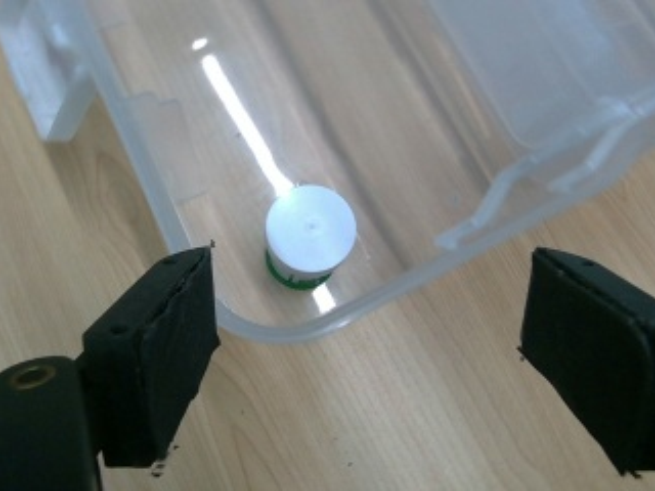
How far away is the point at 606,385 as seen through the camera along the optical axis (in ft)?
0.24

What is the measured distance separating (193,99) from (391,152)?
124mm

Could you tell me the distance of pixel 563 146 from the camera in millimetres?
149

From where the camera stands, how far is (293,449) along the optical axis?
0.23 metres

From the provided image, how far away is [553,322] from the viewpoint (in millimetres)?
87

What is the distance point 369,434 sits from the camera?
232 millimetres

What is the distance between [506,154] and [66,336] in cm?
27.7

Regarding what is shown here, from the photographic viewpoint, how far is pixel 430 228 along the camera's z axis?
0.27m

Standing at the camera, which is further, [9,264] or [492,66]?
[492,66]

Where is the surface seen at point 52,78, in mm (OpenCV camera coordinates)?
(-115, -70, 185)

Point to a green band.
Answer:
[299, 283]

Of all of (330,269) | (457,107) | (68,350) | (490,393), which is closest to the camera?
(330,269)

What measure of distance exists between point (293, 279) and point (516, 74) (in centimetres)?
21.9

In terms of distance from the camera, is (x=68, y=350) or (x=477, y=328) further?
(x=477, y=328)

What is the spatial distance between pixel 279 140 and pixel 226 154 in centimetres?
3.3

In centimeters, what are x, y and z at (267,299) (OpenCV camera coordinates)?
(-3.3, 2.9, 24.2)

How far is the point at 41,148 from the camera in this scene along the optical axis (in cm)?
24.7

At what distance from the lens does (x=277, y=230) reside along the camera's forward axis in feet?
0.62
